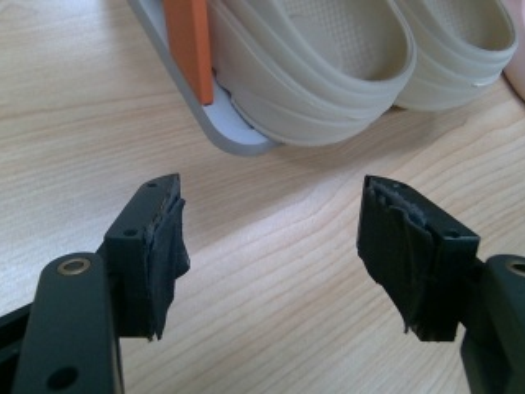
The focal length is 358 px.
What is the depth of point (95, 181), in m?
0.17
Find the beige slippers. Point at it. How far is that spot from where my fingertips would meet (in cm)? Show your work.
Where the fingertips would meet: at (266, 220), depth: about 11.4 cm
Beige slippers: at (315, 67), depth: about 15.1 cm
Ahead = object depth - fingertip depth = 15.1 - 11.4 = 3.7 cm
Right of the fingertips: about 2.4 cm
Down from the fingertips: about -6.2 cm
Distance = sqrt(ahead^2 + right^2 + down^2) = sqrt(3.7^2 + 2.4^2 + (-6.2)^2) = 7.6 cm
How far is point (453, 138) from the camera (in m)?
0.26
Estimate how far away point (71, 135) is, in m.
0.17
